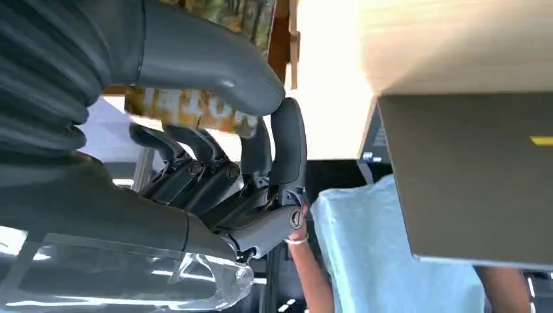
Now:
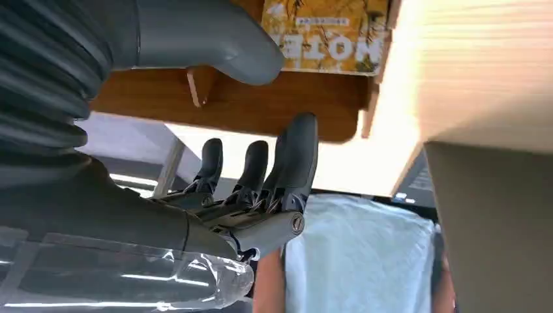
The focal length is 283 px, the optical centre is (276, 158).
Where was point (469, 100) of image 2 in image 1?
[409, 47]
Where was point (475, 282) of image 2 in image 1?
[424, 214]
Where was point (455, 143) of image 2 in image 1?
[406, 93]
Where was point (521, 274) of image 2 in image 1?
[463, 201]
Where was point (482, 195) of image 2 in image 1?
[431, 138]
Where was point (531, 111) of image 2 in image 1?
[467, 52]
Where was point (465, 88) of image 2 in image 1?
[404, 35]
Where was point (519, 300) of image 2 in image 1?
[461, 223]
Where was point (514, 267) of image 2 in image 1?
[457, 196]
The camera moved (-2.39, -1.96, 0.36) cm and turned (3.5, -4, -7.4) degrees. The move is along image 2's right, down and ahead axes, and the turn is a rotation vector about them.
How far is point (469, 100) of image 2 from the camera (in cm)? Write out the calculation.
Same point in image 1: (409, 47)
Lens distortion: small
Without the rotation = (409, 47) rotated by (-3.5, 4, 7.4) degrees = (443, 82)
Disparity in x = 443 − 469 = -26 px
Pixels from centre = 443 − 276 = 167 px
Depth = (focal length × move right − pixels from centre × move ahead) ÷ disparity = (283 × (-2.39) − 167 × 0.36) ÷ (-26) = (-676.37 − 60.12) ÷ (-26) = -736.49 ÷ (-26) = 28.3 cm
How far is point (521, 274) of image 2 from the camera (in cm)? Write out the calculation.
Same point in image 1: (463, 201)
Lens distortion: small
Without the rotation = (463, 201) rotated by (-3.5, 4, 7.4) degrees = (487, 248)
Disparity in x = 487 − 521 = -34 px
Pixels from centre = 487 − 276 = 211 px
Depth = (focal length × move right − pixels from centre × move ahead) ÷ disparity = (283 × (-2.39) − 211 × 0.36) ÷ (-34) = (-676.37 − 75.96) ÷ (-34) = -752.33 ÷ (-34) = 22.1 cm
